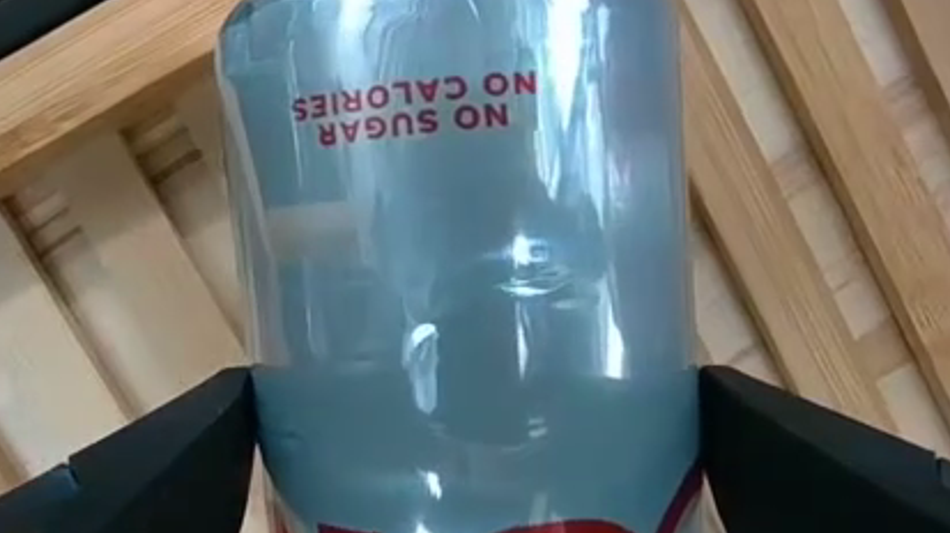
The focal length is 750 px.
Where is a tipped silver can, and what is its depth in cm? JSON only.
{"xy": [465, 292], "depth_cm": 8.1}
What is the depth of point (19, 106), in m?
0.109
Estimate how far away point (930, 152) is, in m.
0.118
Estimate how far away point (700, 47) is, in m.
0.115
